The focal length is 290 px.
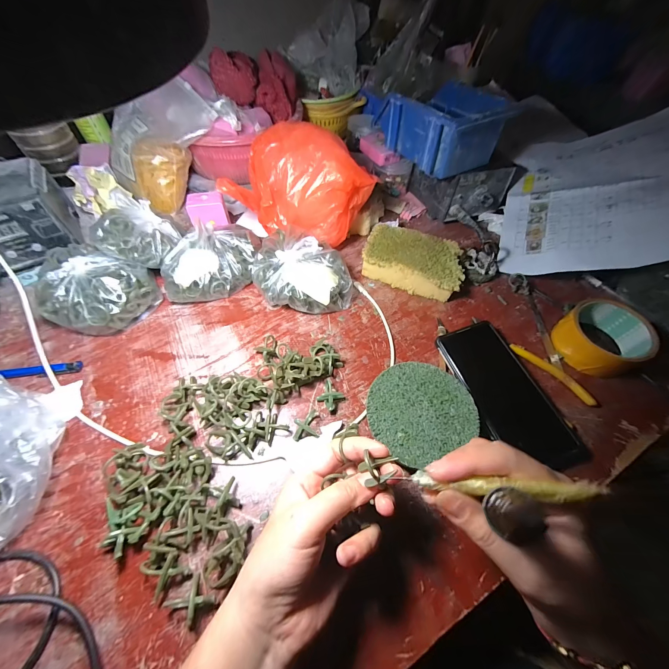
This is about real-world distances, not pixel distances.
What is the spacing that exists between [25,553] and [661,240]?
721 millimetres

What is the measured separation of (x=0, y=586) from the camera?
222 millimetres

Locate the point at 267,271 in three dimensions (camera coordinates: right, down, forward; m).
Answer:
(-0.086, -0.081, 0.370)

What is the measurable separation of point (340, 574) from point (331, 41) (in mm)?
868

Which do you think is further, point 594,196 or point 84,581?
point 594,196

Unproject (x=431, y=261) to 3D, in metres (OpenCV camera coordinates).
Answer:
(0.134, -0.101, 0.396)

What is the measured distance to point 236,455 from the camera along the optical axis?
0.925ft

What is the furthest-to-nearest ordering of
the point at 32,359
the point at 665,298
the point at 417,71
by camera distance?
the point at 417,71, the point at 665,298, the point at 32,359

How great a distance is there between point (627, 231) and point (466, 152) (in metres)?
0.236

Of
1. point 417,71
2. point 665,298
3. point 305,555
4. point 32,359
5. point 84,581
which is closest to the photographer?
point 305,555

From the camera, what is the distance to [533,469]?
0.560ft

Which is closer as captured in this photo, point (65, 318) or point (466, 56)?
point (65, 318)

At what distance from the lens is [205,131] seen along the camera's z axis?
0.411 metres

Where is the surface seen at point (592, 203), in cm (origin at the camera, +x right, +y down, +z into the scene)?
(38.5, -19.6, 42.7)

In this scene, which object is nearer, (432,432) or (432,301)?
(432,432)

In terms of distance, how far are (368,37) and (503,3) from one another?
1417 millimetres

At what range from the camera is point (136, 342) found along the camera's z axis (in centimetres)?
34.8

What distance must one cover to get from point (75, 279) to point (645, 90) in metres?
1.000

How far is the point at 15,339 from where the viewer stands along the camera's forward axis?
0.342 metres

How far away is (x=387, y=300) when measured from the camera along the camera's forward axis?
0.406 meters

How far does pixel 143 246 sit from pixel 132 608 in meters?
0.351

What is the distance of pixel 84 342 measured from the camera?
0.341 metres

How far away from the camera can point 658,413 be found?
1.078 feet
